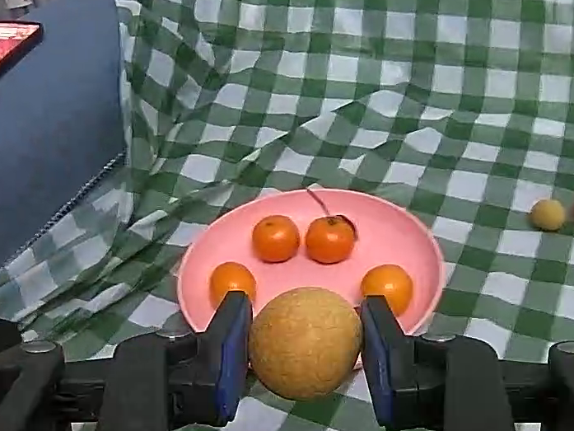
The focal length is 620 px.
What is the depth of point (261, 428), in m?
0.364
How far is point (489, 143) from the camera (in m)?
0.598
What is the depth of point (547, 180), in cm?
54.0
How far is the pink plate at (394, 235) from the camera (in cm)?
47.9
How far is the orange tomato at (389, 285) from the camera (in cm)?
43.8
